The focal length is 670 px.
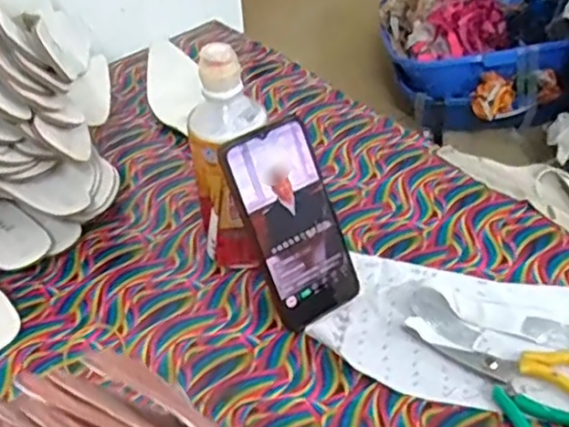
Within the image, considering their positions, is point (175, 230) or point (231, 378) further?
point (175, 230)

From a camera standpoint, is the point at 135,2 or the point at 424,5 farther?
the point at 424,5

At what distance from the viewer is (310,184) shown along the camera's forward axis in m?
0.543

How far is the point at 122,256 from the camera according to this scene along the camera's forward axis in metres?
0.634

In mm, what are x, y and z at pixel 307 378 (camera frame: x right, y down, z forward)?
(18, 128, 520)

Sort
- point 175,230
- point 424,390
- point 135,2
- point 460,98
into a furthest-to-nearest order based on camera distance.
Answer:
point 460,98, point 135,2, point 175,230, point 424,390

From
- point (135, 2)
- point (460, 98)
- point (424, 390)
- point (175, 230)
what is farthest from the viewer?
point (460, 98)

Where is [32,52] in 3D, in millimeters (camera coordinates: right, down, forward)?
(-205, -131, 551)

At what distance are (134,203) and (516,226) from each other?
0.376 meters

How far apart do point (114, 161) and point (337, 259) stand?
12.68 inches

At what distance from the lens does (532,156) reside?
191.9 centimetres

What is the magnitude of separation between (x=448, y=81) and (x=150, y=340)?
4.788 ft

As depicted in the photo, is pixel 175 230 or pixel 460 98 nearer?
pixel 175 230

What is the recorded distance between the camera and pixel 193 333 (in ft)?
1.831

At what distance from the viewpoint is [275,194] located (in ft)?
1.734

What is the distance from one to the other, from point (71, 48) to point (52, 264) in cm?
26.7

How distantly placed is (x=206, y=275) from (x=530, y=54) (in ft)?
4.620

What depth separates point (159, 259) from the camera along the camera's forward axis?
62.9 centimetres

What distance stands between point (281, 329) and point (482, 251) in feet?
0.668

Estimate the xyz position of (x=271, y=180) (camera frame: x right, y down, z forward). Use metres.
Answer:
(-0.010, -0.026, 0.527)

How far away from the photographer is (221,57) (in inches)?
19.82

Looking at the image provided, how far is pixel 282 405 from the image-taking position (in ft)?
1.645

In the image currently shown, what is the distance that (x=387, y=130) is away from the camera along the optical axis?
76.4cm
